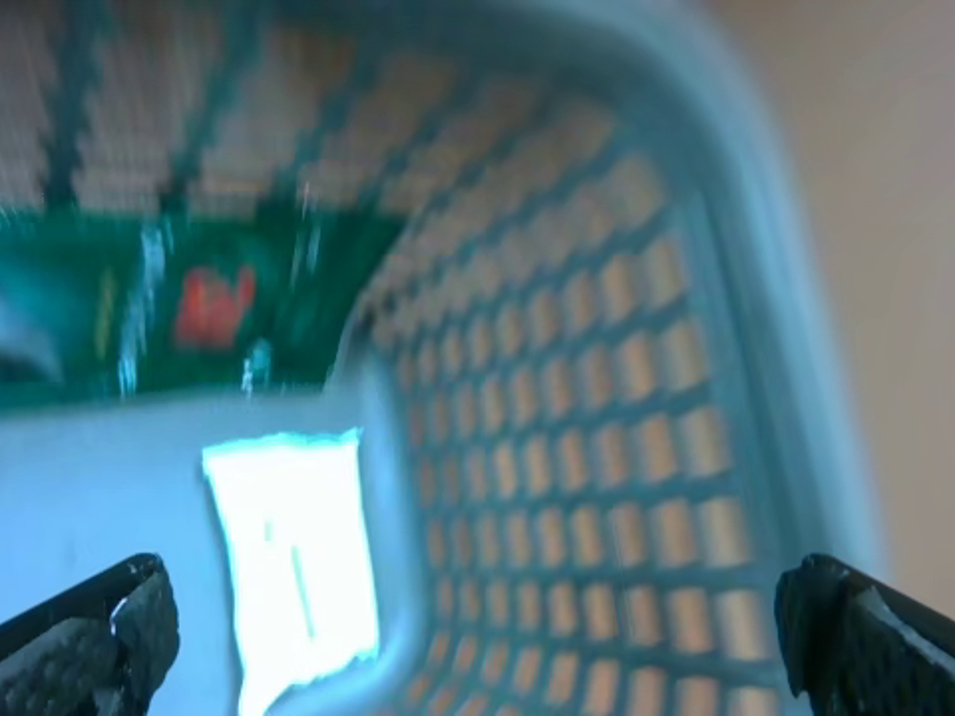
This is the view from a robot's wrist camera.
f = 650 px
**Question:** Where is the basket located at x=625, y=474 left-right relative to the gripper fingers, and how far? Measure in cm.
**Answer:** 6.0 right

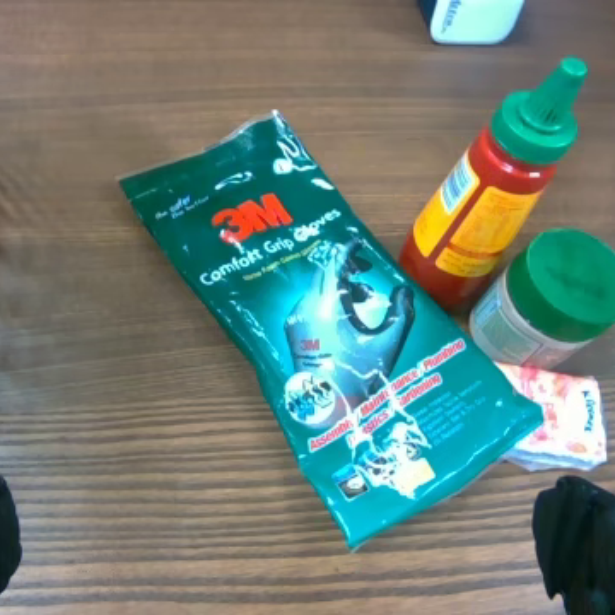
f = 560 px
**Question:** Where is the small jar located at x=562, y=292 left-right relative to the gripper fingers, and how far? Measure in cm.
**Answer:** 15.5 right

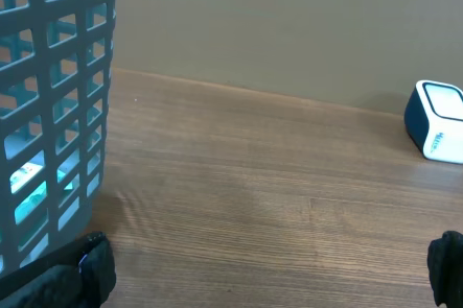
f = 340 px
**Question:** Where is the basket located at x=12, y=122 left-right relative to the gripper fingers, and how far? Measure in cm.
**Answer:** 12.1 left

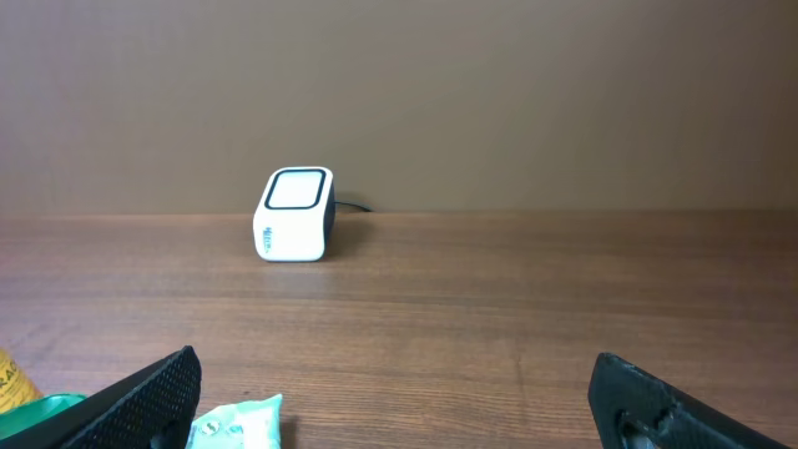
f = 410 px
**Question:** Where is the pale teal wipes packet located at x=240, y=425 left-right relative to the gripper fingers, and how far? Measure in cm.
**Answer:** 10.4 left

